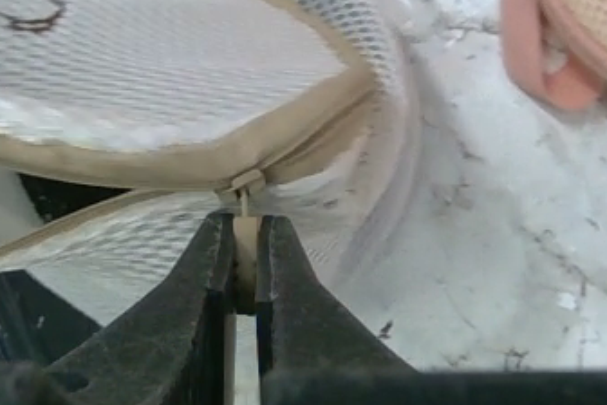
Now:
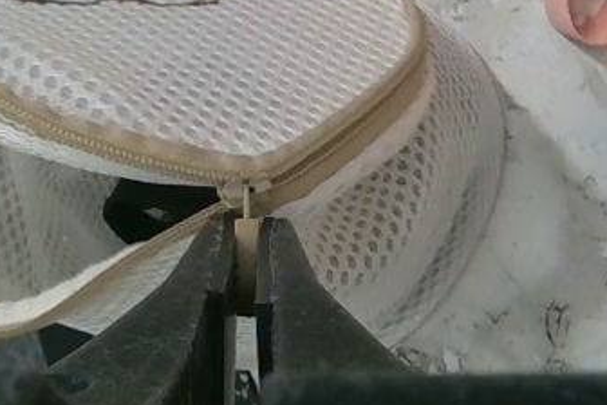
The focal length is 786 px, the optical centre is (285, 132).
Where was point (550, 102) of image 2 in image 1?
[506, 153]
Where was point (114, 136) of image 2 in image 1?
moved
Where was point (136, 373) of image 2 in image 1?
on the gripper
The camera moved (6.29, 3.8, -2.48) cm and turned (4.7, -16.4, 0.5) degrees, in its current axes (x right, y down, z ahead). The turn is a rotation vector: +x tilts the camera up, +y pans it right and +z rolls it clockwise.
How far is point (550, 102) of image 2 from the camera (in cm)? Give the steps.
Match in image 1: (506, 153)
Lens distortion: small
Without the rotation = (506, 153) rotated by (-4.7, 16.4, -0.5) degrees = (781, 222)
Parallax in x = 781 - 550 = 231 px
Pixels from centre = 781 - 285 = 496 px
Depth = (focal length * move right - pixels from centre * move ahead) / parallax = (786 * 6.29 - 496 * (-2.48)) / 231 = (4943.94 - (-1230.08)) / 231 = 6174.02 / 231 = 26.7 cm
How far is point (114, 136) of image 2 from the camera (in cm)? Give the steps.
Match in image 1: it moved, so can't triangulate
Estimated depth ~ 14.1 cm
